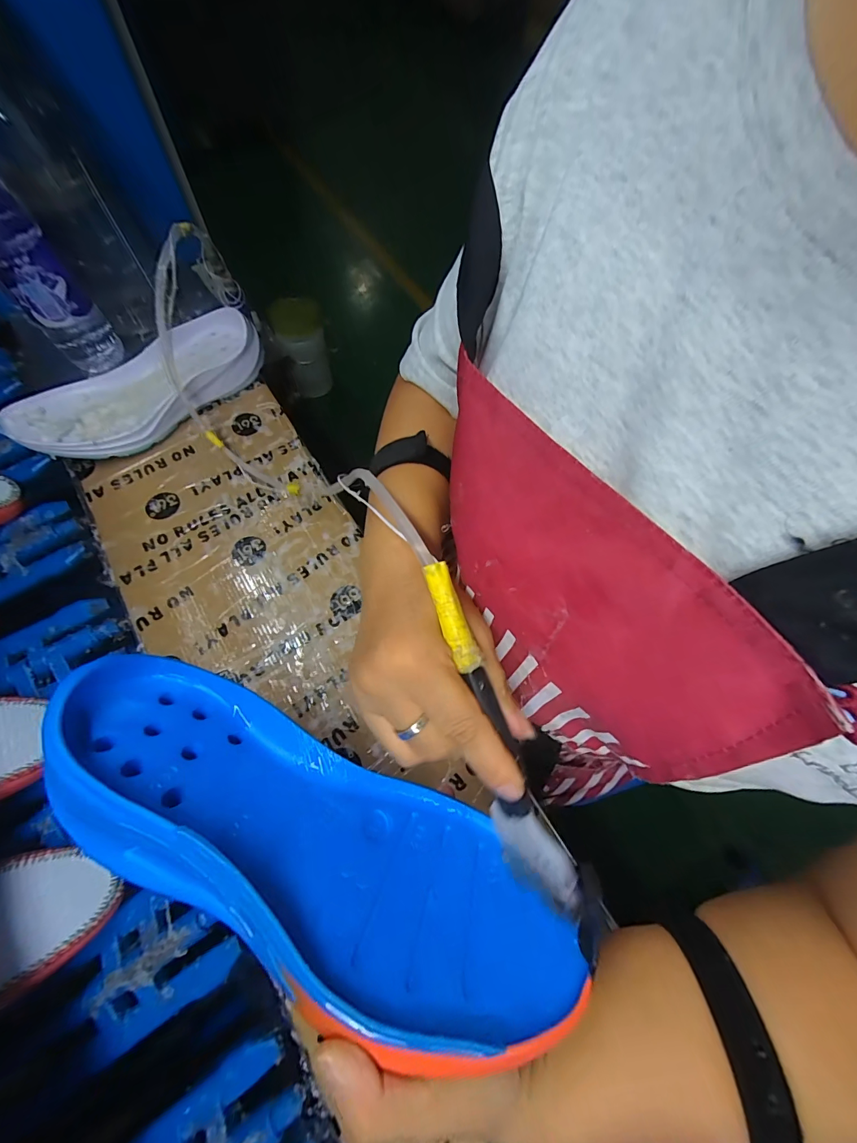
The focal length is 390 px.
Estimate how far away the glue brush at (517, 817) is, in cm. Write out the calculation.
Edge pixels: (423, 568), (572, 919)
Actual size across the view ≈ 17.2 cm
Apparent size = √((572 − 423)² + (919 − 568)²) = 381 px
Depth = focal length × actual size ÷ apparent size = 390 × 17.2 ÷ 381 = 17.6 cm
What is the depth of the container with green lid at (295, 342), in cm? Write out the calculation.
Edge pixels: (289, 298), (311, 399)
Actual size across the view ≈ 17.3 cm
Apparent size = √((311 − 289)² + (399 − 298)²) = 103 px
Depth = focal length × actual size ÷ apparent size = 390 × 17.3 ÷ 103 = 65.5 cm
